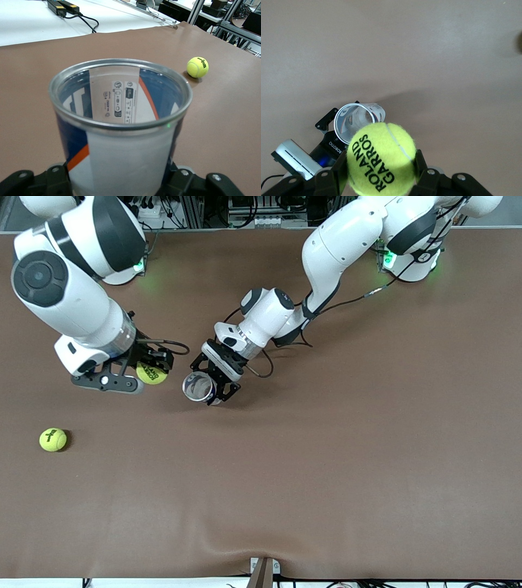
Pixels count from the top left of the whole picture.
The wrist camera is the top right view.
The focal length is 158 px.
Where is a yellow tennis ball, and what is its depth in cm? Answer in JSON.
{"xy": [382, 163], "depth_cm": 12.0}
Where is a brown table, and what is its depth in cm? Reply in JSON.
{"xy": [424, 53], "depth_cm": 44.6}
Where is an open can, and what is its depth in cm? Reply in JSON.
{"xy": [355, 121], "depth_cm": 36.5}
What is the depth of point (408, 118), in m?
0.491
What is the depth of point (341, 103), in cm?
49.2
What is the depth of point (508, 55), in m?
0.436
